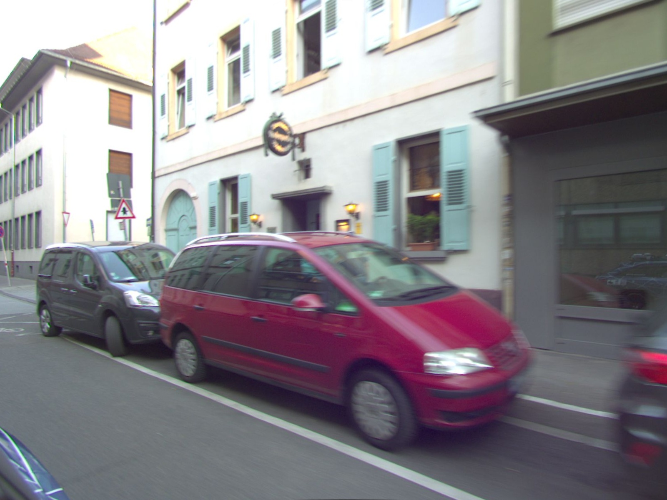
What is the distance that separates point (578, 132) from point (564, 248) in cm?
151

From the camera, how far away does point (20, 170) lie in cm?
2895

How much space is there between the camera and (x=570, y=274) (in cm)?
554

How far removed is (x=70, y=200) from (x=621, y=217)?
82.1 feet

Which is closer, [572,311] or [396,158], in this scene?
[572,311]

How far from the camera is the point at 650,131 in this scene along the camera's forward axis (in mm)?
4853

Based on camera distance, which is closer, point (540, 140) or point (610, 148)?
point (610, 148)

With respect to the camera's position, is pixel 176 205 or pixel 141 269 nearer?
pixel 141 269

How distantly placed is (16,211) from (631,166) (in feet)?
113

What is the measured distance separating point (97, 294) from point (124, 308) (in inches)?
31.2

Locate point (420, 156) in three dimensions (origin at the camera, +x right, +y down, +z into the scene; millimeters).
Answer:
(1673, -1736, 7888)

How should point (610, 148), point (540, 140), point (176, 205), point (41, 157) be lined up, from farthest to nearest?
point (41, 157) → point (176, 205) → point (540, 140) → point (610, 148)

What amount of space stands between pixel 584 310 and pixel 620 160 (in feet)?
6.23

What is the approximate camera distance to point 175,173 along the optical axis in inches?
519

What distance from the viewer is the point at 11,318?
1096cm

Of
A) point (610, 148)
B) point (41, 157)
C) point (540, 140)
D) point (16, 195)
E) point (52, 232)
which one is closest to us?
point (610, 148)

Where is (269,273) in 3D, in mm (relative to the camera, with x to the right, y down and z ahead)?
(-645, 236, 4270)

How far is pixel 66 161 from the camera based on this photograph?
75.2 ft

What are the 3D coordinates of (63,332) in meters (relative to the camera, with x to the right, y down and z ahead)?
(-5.32, 1.58, 8.42)

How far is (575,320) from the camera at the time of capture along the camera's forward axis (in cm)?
539

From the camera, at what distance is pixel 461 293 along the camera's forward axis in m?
3.71

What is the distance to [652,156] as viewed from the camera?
191 inches

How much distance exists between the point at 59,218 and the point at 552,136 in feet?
80.2
